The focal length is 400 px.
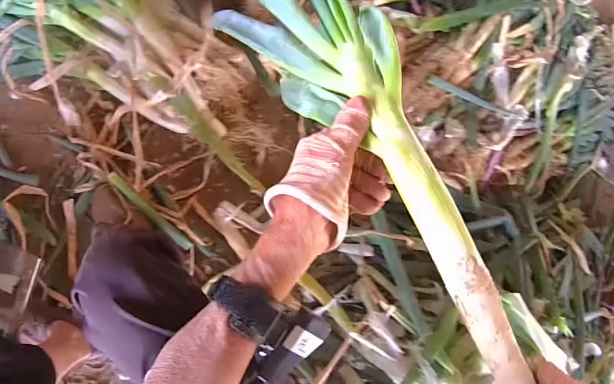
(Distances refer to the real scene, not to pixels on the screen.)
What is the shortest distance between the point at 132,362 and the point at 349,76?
1.008 ft

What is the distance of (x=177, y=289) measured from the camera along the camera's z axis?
0.31m

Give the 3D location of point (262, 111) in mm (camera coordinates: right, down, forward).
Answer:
(-89, -164, 796)

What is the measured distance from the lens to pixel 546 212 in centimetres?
98.6

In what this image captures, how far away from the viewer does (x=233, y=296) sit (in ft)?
0.90

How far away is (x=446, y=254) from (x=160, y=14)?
2.311ft

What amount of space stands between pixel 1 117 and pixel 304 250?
75.7 centimetres

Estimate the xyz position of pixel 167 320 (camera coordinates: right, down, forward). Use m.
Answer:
(-0.116, 0.103, 0.300)

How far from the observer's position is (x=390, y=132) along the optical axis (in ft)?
1.02

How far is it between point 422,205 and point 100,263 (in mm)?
248

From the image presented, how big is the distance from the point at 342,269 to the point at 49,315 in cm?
56.0

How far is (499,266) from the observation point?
79.2cm

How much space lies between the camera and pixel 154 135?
2.429 ft

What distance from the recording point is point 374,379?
0.71 meters

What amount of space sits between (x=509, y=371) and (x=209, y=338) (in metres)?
0.23

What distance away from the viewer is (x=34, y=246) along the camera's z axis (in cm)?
63.2

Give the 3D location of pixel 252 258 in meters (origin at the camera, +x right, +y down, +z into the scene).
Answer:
(-0.040, 0.048, 0.287)

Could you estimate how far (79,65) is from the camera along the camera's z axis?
0.66 m
